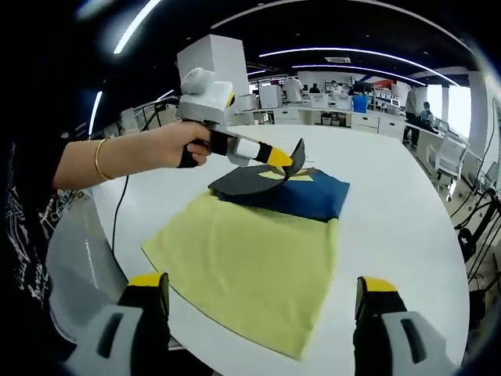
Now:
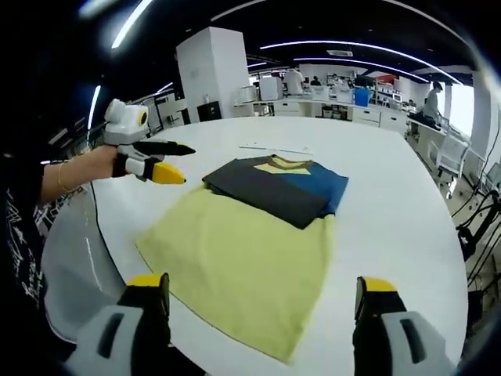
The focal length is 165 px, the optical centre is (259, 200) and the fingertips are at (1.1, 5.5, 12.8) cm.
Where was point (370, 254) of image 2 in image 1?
[372, 255]
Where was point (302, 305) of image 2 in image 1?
[309, 305]
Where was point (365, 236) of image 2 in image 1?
[367, 239]
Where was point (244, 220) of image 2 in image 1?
[251, 224]
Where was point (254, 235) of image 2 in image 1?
[261, 238]
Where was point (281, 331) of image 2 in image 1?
[290, 329]
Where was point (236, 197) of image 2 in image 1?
[242, 203]
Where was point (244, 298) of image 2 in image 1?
[253, 298]
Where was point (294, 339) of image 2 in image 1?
[304, 336]
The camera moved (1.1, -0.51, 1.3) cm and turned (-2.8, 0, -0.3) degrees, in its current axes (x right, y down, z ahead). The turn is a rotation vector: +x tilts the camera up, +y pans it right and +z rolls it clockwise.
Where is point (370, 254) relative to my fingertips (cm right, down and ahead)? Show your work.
In image 1: (372, 255)
Lens distortion: too large to triangulate
Depth ~ 20.2 cm
Right of the camera ~ 17.1 cm
Down from the camera ~ 8.3 cm
Offset = (right, down, depth) - fingertips = (17.1, 8.3, 20.2) - (1.1, 5.5, 12.8) = (16.0, 2.8, 7.4) cm
Would the fingertips close on that exact spot? no
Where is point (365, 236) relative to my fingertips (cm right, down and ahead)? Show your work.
In image 1: (367, 239)
Lens distortion: too large to triangulate
Depth ~ 22.9 cm
Right of the camera ~ 17.7 cm
Down from the camera ~ 6.1 cm
Offset = (right, down, depth) - fingertips = (17.7, 6.1, 22.9) - (1.1, 5.5, 12.8) = (16.6, 0.6, 10.1) cm
Would the fingertips close on that exact spot? no
